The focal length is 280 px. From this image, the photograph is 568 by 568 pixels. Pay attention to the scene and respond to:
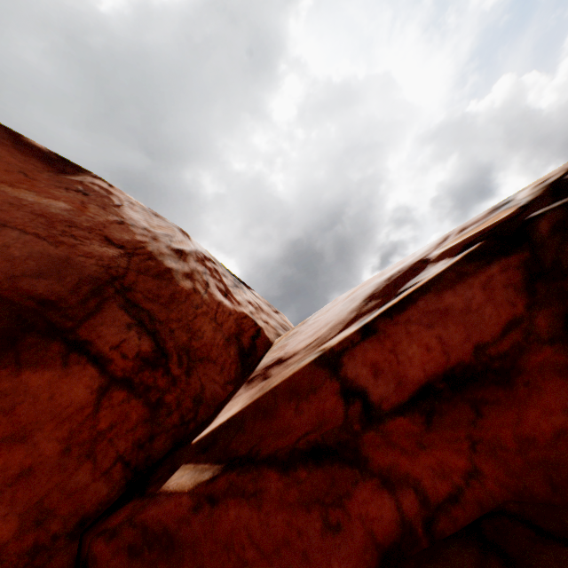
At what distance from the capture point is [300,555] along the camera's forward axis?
2.83 m

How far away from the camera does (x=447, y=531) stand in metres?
2.47

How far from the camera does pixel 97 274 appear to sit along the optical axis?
16.3ft

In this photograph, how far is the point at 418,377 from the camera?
3340mm

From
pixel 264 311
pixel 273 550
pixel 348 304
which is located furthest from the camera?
pixel 264 311

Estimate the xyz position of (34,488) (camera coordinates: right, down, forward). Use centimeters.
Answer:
(-328, 269, 373)

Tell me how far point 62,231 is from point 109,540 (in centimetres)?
497

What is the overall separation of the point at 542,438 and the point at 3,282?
7.00 metres

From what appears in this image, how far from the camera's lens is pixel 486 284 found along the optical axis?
3543mm

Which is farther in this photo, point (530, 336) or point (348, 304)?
point (348, 304)

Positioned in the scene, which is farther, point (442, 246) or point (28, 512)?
point (442, 246)

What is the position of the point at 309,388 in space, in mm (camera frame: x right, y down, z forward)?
(356, 1469, 4000)

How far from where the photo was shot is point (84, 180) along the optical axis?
7328mm

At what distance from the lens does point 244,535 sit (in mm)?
3041

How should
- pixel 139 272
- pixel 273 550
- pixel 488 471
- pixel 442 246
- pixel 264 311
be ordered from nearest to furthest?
pixel 488 471 < pixel 273 550 < pixel 442 246 < pixel 139 272 < pixel 264 311

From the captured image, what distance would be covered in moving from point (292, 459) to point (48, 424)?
3.43 meters

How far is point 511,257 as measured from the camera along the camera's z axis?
3.57 metres

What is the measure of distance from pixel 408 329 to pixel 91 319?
488cm

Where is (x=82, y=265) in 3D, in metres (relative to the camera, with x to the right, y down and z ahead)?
(-3.51, -0.32, 4.96)

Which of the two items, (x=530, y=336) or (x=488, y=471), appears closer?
(x=488, y=471)

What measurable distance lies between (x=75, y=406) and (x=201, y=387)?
2.03 meters

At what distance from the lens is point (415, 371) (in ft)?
11.1

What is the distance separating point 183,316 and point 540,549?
19.4 ft
